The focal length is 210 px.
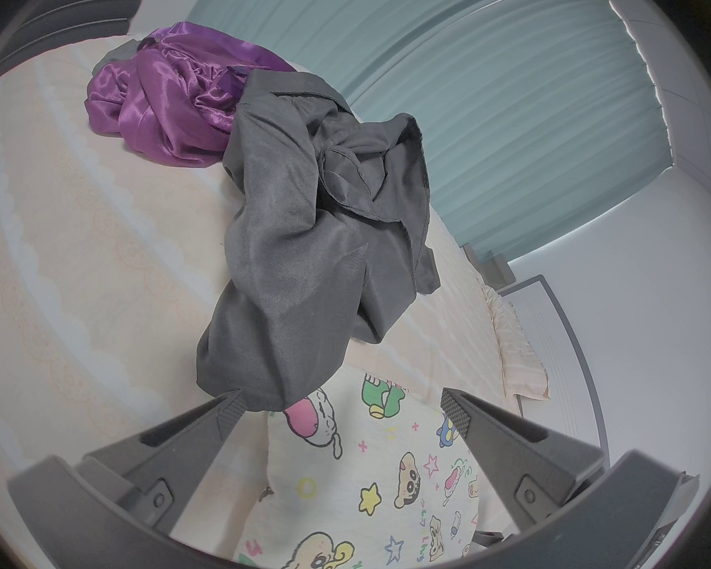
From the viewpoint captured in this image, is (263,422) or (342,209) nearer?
(263,422)

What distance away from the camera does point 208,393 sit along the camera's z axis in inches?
3.66

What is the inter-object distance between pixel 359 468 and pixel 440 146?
5.142 ft

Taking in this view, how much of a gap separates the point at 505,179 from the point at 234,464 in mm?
1789

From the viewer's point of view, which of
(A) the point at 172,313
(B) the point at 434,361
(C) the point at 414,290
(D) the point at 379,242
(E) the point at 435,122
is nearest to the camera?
(A) the point at 172,313

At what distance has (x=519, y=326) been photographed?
44.64 inches

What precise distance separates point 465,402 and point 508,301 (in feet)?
5.549

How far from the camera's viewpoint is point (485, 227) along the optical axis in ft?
4.946

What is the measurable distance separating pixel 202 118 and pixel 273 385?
0.220 m

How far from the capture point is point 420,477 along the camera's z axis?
0.138 metres

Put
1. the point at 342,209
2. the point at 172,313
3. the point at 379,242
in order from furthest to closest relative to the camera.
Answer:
the point at 379,242, the point at 342,209, the point at 172,313

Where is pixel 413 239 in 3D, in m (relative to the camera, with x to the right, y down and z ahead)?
(0.079, -0.061, 0.278)

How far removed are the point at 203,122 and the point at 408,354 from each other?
1.109 ft

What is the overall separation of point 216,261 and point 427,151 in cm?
149.1

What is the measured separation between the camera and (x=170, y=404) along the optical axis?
7.6 centimetres

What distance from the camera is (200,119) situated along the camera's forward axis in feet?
0.401

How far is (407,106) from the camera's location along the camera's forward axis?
103.5 cm

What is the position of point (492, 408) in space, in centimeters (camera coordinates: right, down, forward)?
(5.2, 4.5, 6.3)

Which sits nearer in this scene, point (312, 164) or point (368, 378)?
point (312, 164)

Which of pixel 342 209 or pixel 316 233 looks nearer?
pixel 316 233

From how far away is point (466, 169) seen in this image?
1.232 metres

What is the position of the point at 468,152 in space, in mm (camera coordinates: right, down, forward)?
(747, -860, 1152)

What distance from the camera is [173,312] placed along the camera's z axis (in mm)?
98
